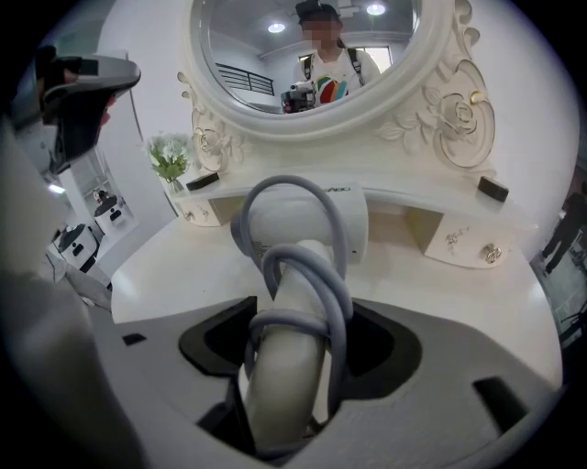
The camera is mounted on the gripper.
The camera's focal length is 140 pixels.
Question: Let me know whether the worktop near column 174, row 267 is farther from the camera than 53 cm. Reply YES or NO.
Answer: NO

Question: Please tell me the depth of the dryer near column 307, row 220 as seen from the camera. Measure in centimetres.
Answer: 10.8 cm

Question: How much extra distance from the camera does the spot at column 293, row 166 have compared with the spot at column 348, row 113? Measure in centimetres.
Answer: 9.8 cm

Question: what depth is the spot at column 328, row 165 at
Measure in centimetres.
Answer: 23.3 cm

Question: How far is the spot at column 326, row 327 from where the picture was taken? Measure in centimetres.
Answer: 6.9 cm

